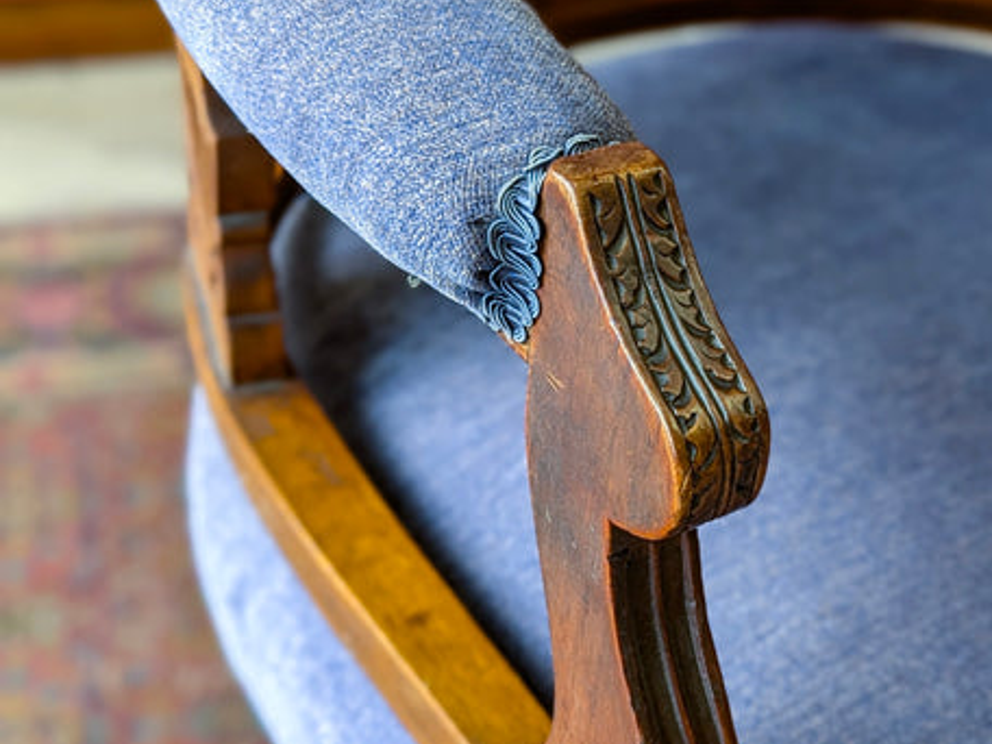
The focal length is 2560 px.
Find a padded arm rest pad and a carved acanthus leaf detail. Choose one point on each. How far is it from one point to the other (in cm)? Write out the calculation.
Padded arm rest pad: at (336, 7), depth ≈ 86.2 cm
Carved acanthus leaf detail: at (679, 340), depth ≈ 77.9 cm
Difference in the image plane ≈ 16.1 cm
Depth difference = 86.2 - 77.9 = 8.3 cm
Distance = sqrt(difference in the image plane^2 + depth difference^2) = sqrt(16.1^2 + 8.3^2) = 18.1 cm
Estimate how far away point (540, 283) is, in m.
0.805
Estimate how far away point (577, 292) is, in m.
0.789
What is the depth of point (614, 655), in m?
0.849
